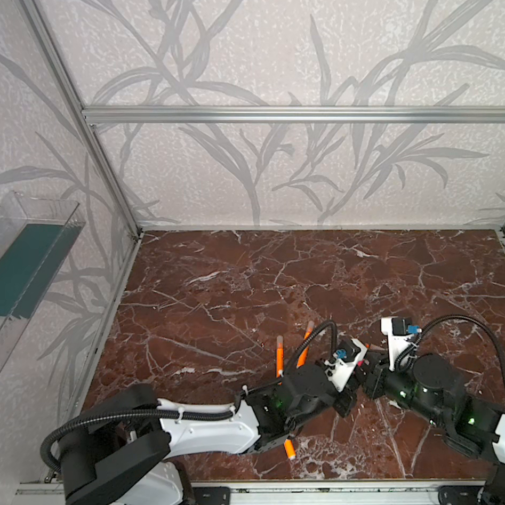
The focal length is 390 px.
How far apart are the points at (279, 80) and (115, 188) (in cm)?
55.8
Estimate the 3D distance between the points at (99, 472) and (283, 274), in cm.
74.6
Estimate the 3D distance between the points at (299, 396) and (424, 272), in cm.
66.1
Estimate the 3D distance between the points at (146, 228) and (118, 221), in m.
0.087
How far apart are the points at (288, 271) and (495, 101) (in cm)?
68.9
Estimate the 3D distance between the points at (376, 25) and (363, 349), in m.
0.677
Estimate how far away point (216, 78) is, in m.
0.920
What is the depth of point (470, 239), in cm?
121.7
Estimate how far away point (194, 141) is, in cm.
104.3
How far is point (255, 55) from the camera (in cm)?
88.0
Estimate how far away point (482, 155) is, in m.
1.090
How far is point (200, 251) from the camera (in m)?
1.186
